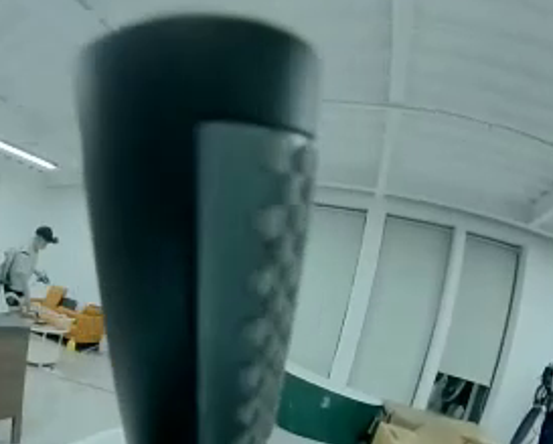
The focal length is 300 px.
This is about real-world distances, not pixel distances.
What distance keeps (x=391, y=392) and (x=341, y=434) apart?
3.044 ft

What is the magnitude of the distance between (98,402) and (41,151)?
13.111ft

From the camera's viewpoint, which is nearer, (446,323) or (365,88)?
(365,88)

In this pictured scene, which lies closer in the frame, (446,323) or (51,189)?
(446,323)

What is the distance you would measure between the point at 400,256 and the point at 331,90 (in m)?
2.009

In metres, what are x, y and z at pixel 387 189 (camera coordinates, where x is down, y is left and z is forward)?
(-0.400, -1.260, 3.718)

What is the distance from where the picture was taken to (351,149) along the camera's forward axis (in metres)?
3.433

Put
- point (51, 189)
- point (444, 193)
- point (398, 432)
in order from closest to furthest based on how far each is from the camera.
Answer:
point (398, 432) → point (444, 193) → point (51, 189)

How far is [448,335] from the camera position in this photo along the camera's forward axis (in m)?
3.279

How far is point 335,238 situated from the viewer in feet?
12.782

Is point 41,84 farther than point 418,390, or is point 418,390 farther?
point 418,390

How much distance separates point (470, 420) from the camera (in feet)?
9.868

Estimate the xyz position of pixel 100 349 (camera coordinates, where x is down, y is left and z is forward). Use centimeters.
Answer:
(171.7, 250.7, 361.9)

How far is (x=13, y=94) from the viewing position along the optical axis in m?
2.731

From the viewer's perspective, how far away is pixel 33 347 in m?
2.390

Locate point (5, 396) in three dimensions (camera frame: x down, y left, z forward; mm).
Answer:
(822, 1423, 1012)

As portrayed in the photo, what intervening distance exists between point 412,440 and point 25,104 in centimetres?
500.2

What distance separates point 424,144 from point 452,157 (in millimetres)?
319

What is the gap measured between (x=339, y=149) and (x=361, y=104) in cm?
104.5

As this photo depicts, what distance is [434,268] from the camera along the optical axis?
3585 mm

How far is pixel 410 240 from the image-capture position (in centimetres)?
373.1

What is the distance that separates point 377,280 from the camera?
11.893ft

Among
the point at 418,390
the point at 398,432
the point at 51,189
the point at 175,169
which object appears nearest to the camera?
the point at 175,169
